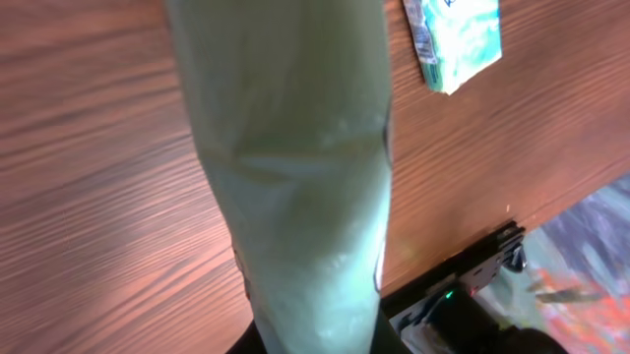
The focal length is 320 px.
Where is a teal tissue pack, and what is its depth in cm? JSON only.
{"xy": [456, 29], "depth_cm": 19.9}
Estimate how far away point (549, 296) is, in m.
1.01
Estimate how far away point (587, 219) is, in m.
0.79
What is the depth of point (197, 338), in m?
0.29
